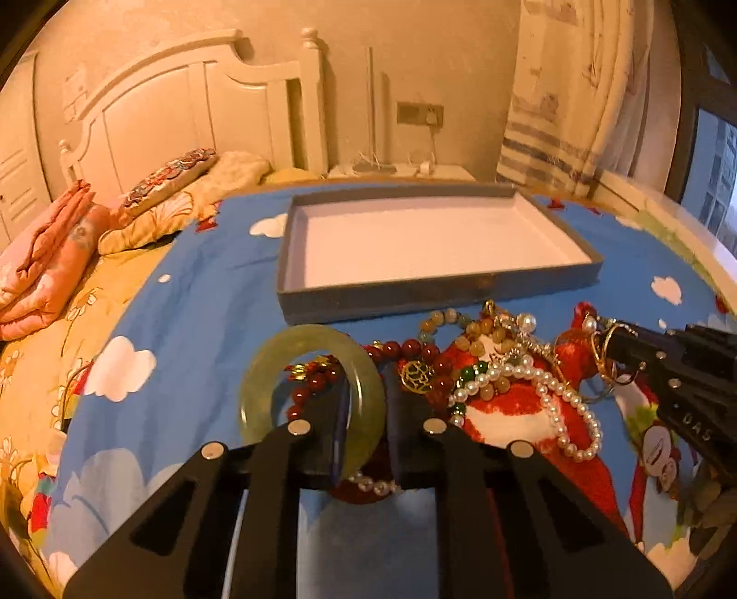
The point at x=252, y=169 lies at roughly 83.3 centimetres from the camera.
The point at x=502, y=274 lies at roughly 18.9 centimetres from the camera.
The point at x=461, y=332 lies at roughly 19.0 centimetres from the camera.
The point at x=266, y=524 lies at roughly 4.1 centimetres from the camera.
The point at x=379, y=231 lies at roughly 28.6 centimetres from the camera.
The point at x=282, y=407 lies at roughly 14.7 centimetres from the camera.
